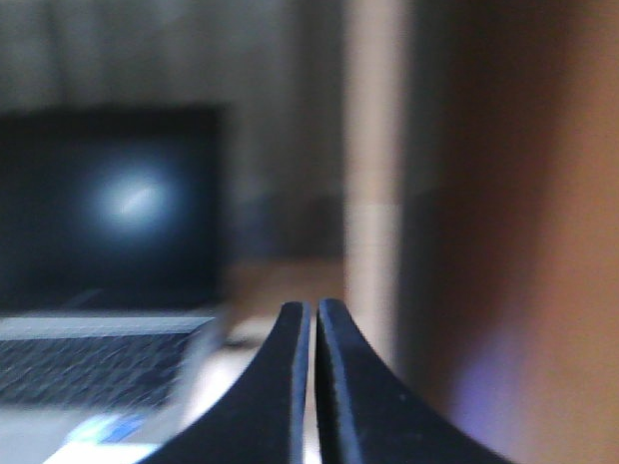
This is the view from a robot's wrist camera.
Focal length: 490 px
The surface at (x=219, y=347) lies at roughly 47.7 cm from the camera.
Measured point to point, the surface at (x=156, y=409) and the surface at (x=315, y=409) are 33.3 cm apart.
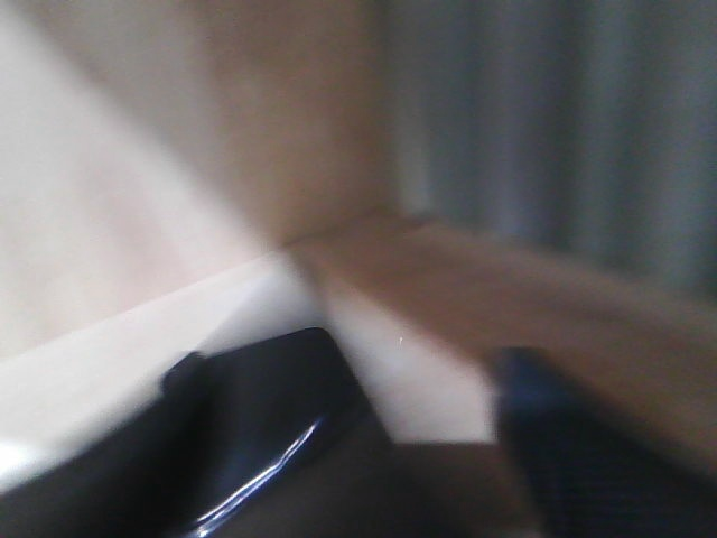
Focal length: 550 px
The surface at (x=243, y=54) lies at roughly 29.9 cm from the camera.
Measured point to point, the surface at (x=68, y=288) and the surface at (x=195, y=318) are 6.1 cm apart.
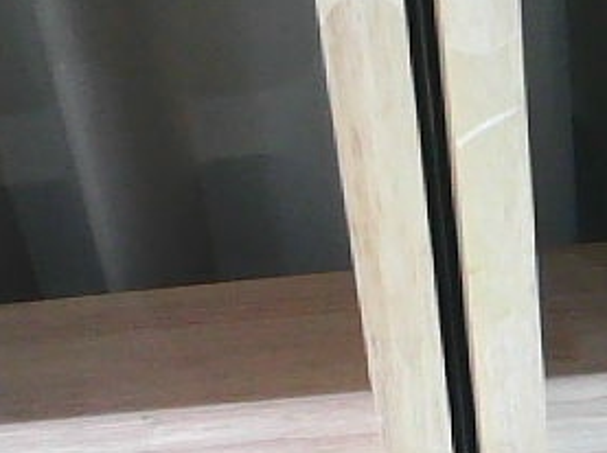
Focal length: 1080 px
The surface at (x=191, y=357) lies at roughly 51.8 cm from the camera.
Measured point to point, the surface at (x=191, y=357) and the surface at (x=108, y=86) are 19.5 cm apart.
